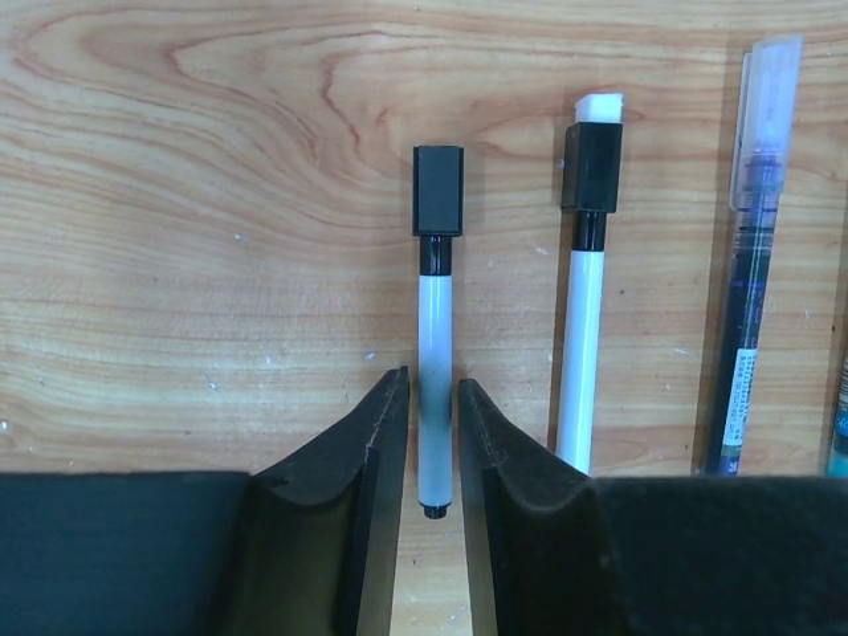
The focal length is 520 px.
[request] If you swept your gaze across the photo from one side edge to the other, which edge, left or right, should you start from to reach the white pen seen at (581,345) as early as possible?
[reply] right
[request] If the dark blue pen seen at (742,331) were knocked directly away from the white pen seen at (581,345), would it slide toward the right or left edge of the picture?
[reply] right
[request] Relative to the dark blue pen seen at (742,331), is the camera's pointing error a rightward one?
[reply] no
